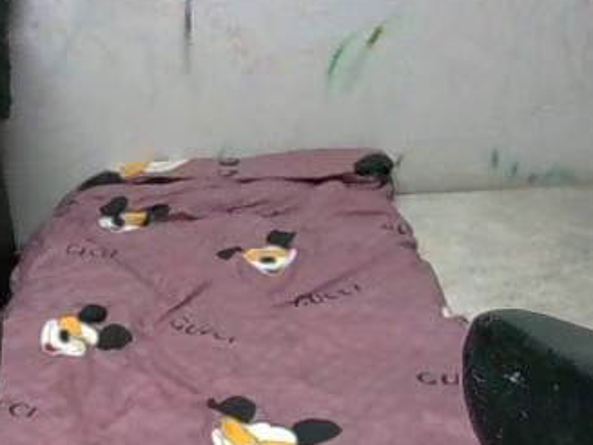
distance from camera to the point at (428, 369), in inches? 32.9 in.
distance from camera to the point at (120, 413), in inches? 29.9 in.
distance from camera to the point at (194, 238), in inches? 46.6 in.
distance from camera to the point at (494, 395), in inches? 3.9 in.
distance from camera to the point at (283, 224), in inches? 48.3 in.
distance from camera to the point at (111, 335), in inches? 36.3 in.
